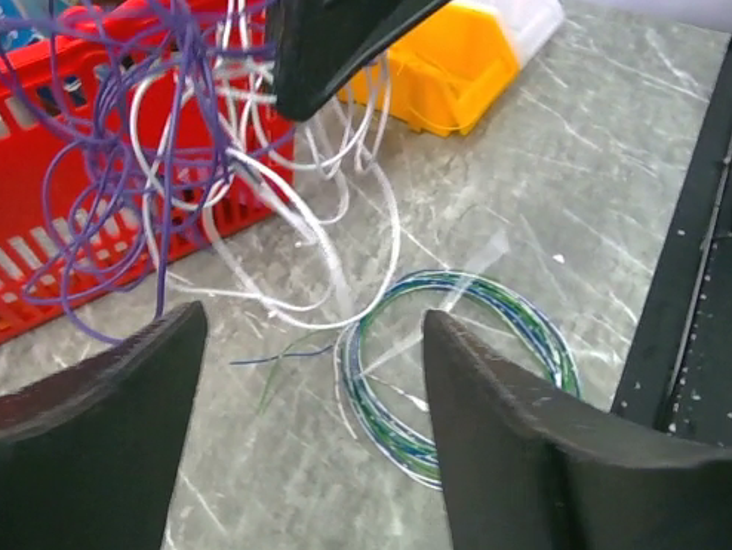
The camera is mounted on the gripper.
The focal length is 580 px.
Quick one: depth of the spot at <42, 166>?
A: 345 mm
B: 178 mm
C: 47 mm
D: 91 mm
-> A
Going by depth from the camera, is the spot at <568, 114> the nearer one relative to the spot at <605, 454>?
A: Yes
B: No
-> B
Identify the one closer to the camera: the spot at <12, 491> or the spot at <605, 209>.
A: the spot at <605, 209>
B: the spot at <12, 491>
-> B
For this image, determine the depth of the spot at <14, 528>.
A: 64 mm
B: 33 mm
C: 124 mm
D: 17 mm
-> A
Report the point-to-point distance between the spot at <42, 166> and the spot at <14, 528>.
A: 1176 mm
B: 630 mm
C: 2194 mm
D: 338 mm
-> D
